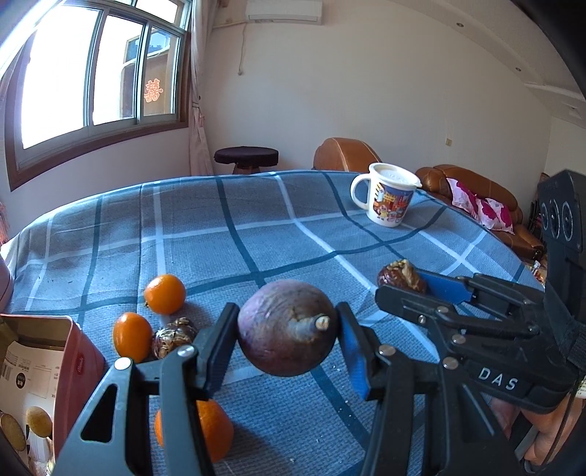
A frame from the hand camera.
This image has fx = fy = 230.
| sensor-to-point [161, 89] distance | 139 cm |
| distant one of point [290, 404], point [170, 150] | point [170, 150] |
| point [290, 404] to point [175, 100] dist | 235 cm |
| point [114, 285] z distance from camera | 20 cm |
| estimated 3D distance, point [181, 169] to point [399, 156] | 236 cm |
| range to point [399, 156] | 218 cm |
| point [175, 100] distance to camera | 157 cm |
